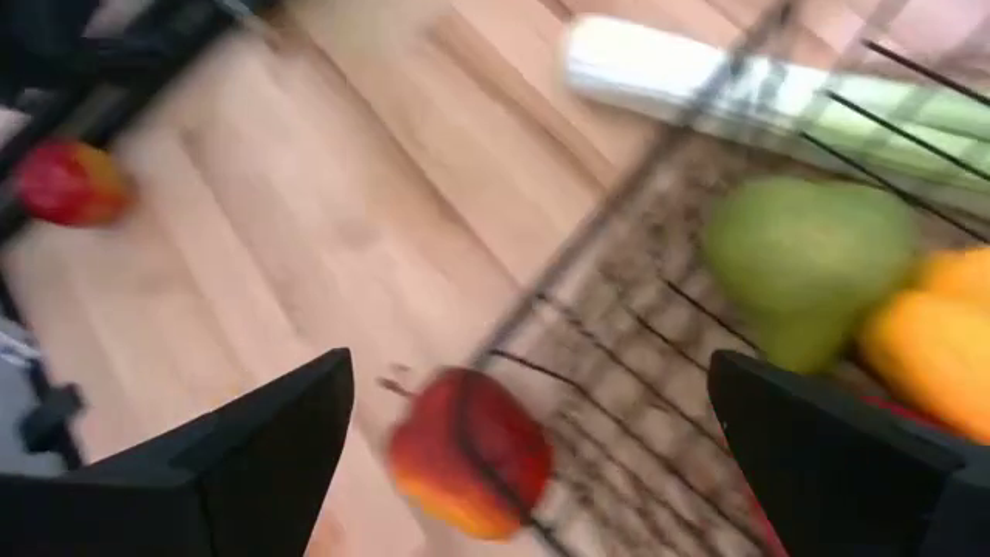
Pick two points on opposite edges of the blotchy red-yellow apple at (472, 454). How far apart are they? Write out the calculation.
Real size ≈ 6.8 cm
Edges: (433, 514), (512, 396)
Size in the image = sqrt((512 - 433)^2 + (514 - 396)^2) = 142 px
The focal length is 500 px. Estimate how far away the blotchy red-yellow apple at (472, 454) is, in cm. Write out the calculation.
Depth = focal length * real size / size in the image = 500 * 6.8 / 142 = 23.9 cm
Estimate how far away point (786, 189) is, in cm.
20.6
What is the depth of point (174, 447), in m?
0.06
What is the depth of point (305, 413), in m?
0.08
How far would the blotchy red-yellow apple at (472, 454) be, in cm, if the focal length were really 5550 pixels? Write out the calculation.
Depth = focal length * real size / size in the image = 5550 * 6.8 / 142 = 265.8 cm
